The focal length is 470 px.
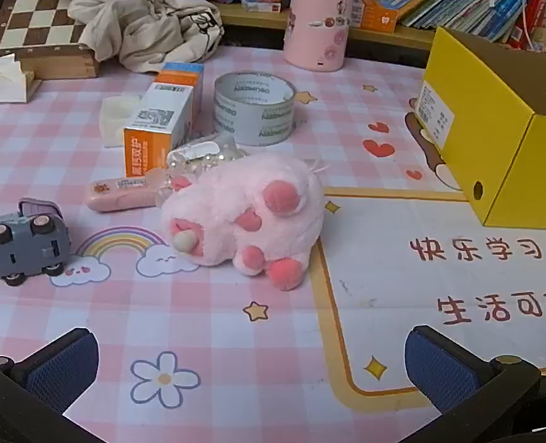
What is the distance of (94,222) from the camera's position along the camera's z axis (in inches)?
13.61

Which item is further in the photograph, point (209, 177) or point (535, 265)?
point (535, 265)

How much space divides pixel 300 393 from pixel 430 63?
411 mm

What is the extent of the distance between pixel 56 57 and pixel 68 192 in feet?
0.74

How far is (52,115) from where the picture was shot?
0.46 m

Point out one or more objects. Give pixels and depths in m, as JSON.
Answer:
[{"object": "pink plush toy", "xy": [245, 214], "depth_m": 0.289}, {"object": "grey toy car", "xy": [27, 245], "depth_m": 0.278}, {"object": "pink cylinder tin", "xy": [321, 8], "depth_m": 0.565}, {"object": "chessboard", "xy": [39, 32], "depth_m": 0.497}, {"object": "orange-white carton", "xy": [161, 118], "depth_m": 0.372}]

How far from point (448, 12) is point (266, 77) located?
0.45 m

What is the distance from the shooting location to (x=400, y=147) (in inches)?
19.38

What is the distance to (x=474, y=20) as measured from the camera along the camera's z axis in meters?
0.74

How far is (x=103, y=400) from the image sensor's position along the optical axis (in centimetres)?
23.9

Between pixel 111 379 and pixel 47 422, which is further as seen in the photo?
pixel 111 379

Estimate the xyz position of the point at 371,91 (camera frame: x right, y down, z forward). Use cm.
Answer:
(12.9, -16.9, 59.5)

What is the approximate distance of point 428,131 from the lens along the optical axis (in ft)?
1.71

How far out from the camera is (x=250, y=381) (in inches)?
10.37

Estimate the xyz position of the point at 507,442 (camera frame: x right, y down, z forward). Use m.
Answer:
(0.037, 0.035, 0.063)

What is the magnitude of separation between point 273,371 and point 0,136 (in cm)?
36.2

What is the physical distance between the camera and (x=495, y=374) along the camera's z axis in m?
0.09

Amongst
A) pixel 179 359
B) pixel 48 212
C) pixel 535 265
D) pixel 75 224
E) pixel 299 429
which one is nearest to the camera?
pixel 299 429
